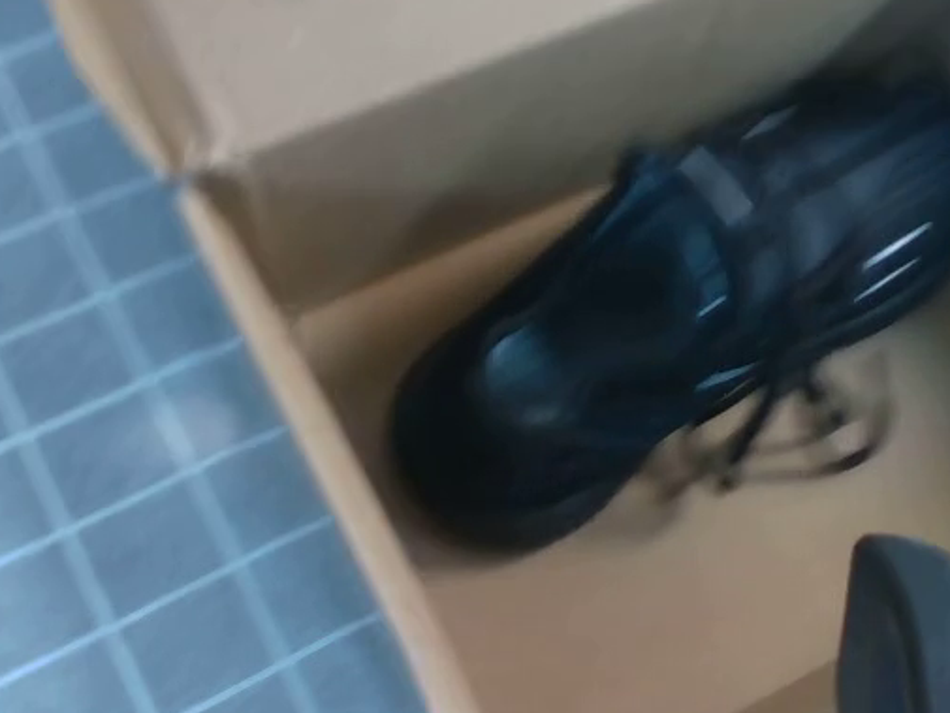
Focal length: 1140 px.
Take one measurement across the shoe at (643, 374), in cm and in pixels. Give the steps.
Real size ≈ 25.2 cm
Opposite edges: (472, 541), (942, 85)
Apparent size = √((942 - 472)² + (541 - 85)²) = 655 px
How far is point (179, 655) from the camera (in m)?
0.404
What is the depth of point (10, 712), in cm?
39.6
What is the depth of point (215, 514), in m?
0.421
